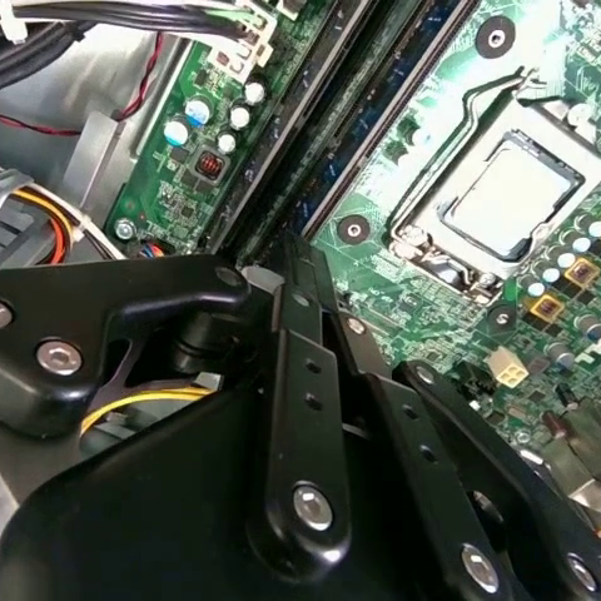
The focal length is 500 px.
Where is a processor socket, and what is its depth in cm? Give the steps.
Position in the image: (513, 172)
Edges: (445, 284), (558, 102)
Apparent size = sqrt((558 - 445)^2 + (284 - 102)^2) = 214 px
Physical size ≈ 7.2 cm
Depth = focal length * physical size / apparent size = 500 * 7.2 / 214 = 16.8 cm
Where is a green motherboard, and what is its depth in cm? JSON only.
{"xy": [575, 326], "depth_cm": 20.5}
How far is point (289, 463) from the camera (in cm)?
6.9
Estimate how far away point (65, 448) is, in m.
0.073
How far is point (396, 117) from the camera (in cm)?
16.2
